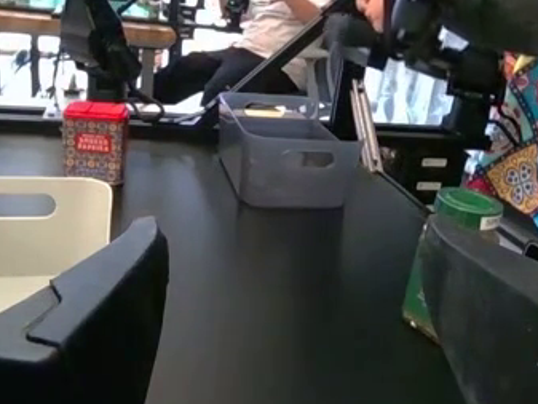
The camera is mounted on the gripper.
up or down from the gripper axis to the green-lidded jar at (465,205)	down
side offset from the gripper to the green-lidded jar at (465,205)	14.3 cm right
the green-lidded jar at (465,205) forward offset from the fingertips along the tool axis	23.0 cm
